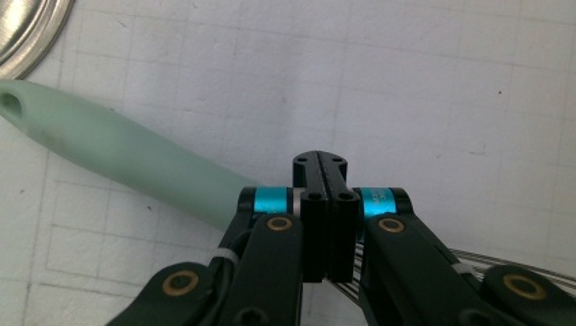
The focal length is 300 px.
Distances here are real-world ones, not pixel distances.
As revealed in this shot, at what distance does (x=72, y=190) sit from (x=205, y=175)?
73 mm

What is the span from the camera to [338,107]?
0.13 m

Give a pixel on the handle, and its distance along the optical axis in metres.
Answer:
(122,154), 0.113 metres

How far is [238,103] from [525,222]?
132 mm

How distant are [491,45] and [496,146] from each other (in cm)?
4.3

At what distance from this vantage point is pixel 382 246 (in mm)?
62

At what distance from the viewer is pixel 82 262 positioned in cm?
13.0

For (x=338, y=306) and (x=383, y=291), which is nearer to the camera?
(x=383, y=291)

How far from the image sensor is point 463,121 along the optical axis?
12.5cm

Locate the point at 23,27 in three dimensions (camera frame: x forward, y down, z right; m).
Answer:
(0.129, -0.059, -0.116)

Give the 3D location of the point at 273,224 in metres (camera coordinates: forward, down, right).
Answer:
(0.069, 0.014, -0.003)

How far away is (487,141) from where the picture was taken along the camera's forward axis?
0.409ft

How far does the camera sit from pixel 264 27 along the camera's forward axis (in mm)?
129

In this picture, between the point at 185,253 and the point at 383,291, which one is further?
the point at 185,253

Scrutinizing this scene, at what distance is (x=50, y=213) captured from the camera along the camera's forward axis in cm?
13.1

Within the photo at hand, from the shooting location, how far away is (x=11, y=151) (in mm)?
132

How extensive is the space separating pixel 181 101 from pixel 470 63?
126 mm
